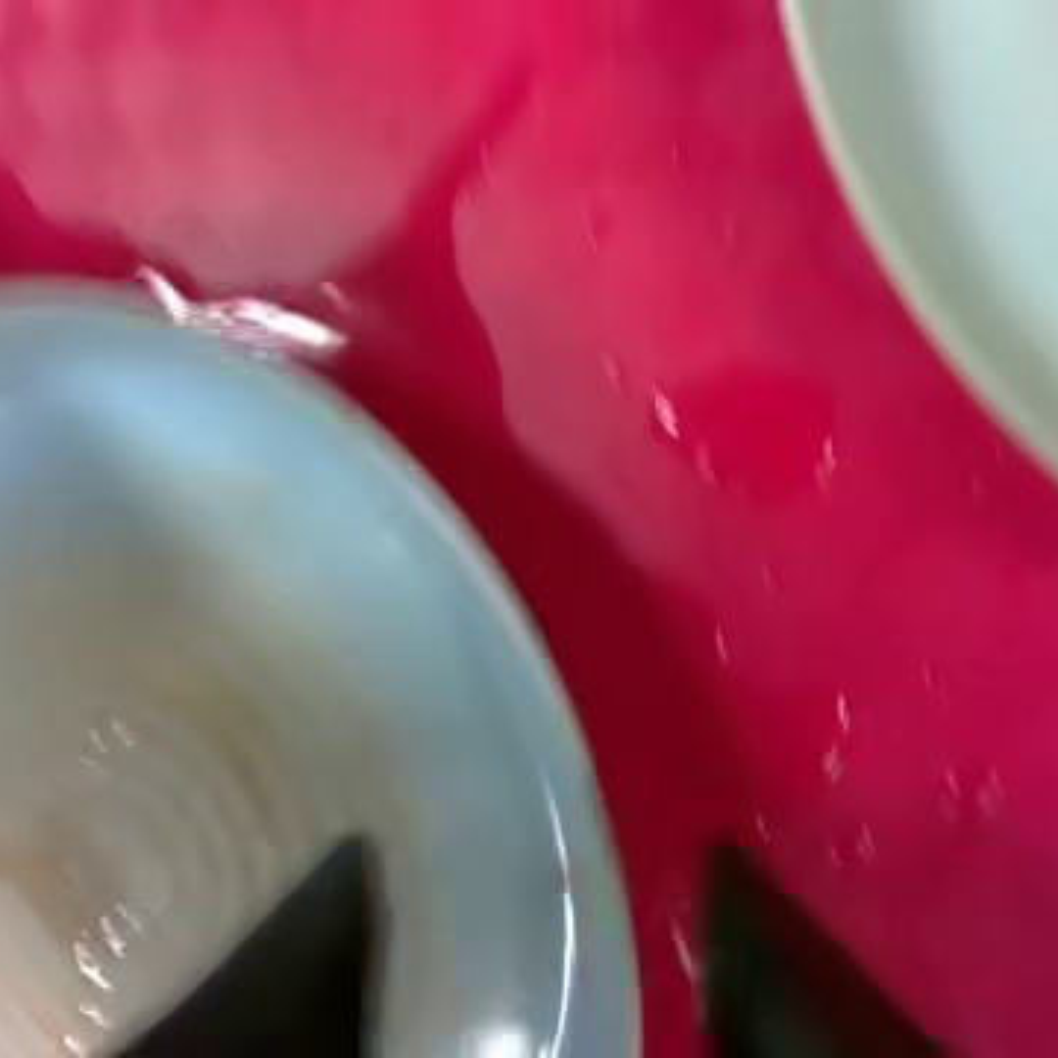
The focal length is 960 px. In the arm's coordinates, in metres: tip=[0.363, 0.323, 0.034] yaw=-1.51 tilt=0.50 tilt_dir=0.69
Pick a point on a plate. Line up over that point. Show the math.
Plate: pixel (89, 642)
Where the gripper would land: (628, 768)
Error right in the image: about -0.086 m
Error up in the image: about 0.014 m
Image right, in the arm's axes = (cos(yaw), sin(yaw)) = (cos(-1.51), sin(-1.51)) = (0.061, -0.998)
Image up, in the arm's axes = (-sin(yaw), cos(yaw)) = (0.998, 0.061)
Move = error right * image right + error up * image up = -0.086 * (0.061, -0.998) + 0.014 * (0.998, 0.061) = (0.009, 0.087) m
Goal = tip + move = (0.363, 0.323) + (0.009, 0.087) = (0.372, 0.410) m
Length of the move = sqrt(0.009^2 + 0.087^2) = 0.087 m
Lined up already (within 0.02 m)? 0.087 >= 0.02, so no
